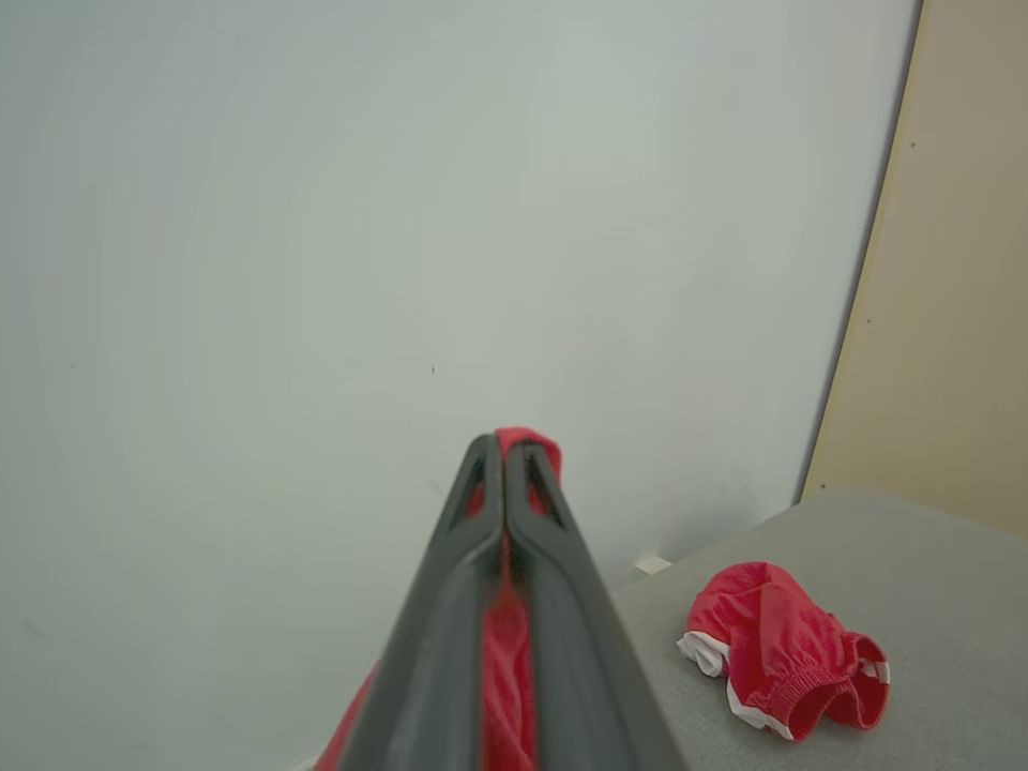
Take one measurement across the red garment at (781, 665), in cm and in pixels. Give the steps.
Real size: about 12.3 cm
Endpoints: (741, 717), (825, 611)
Size in the image = sqrt((825 - 741)^2 + (717 - 611)^2) = 135 px
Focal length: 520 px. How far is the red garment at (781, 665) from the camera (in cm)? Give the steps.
Depth = focal length * real size / size in the image = 520 * 12.3 / 135 = 47.4 cm
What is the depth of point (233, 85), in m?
0.451
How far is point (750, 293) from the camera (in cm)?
111.6
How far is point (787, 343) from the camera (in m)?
1.300
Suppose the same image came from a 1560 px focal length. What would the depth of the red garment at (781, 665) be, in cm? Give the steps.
Depth = focal length * real size / size in the image = 1560 * 12.3 / 135 = 142.1 cm
